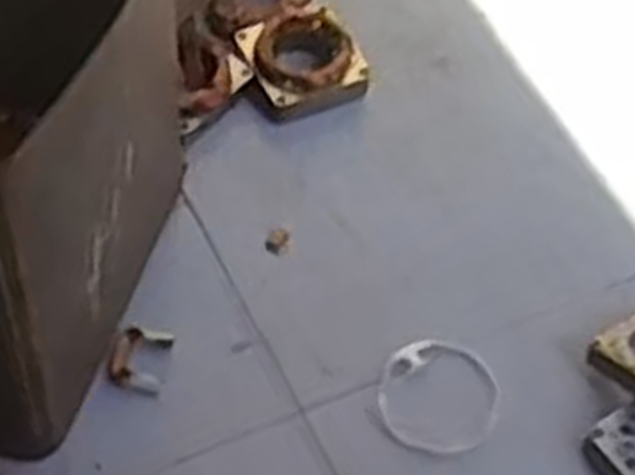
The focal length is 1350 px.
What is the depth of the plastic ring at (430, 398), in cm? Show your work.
Endpoints: (374, 399), (501, 399)
True span ≈ 7.7 cm
Apparent span = 501 - 374 = 127 px
Depth = focal length * true span / apparent span = 1350 * 7.7 / 127 = 81.9 cm
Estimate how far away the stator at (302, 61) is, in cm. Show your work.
Endpoints: (249, 84), (358, 45)
True span ≈ 8.1 cm
Apparent span = sqrt((358 - 249)^2 + (84 - 45)^2) = 116 px
Depth = focal length * true span / apparent span = 1350 * 8.1 / 116 = 94.3 cm
